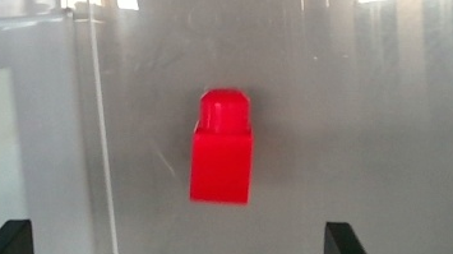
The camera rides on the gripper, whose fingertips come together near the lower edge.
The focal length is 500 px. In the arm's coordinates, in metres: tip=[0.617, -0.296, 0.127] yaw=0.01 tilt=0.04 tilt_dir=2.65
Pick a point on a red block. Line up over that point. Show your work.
Red block: pixel (223, 138)
Where the gripper would land: (196, 174)
Offset right in the picture ≈ 0.015 m
Offset up in the picture ≈ 0.019 m
Picture right, in the arm's axes = (cos(yaw), sin(yaw)) = (cos(0.01), sin(0.01)) = (1.000, 0.010)
Picture up, in the arm's axes = (-sin(yaw), cos(yaw)) = (-0.010, 1.000)
Move = offset right × picture right + offset up × picture up = 0.015 × (1.000, 0.010) + 0.019 × (-0.010, 1.000) = (0.015, 0.019) m
New position = tip + move = (0.617, -0.296) + (0.015, 0.019) = (0.632, -0.277) m
Distance to move = √(0.015² + 0.019²) = 0.024 m
Lined up to begin with (within 0.02 m)? 0.024 ≥ 0.02, so no
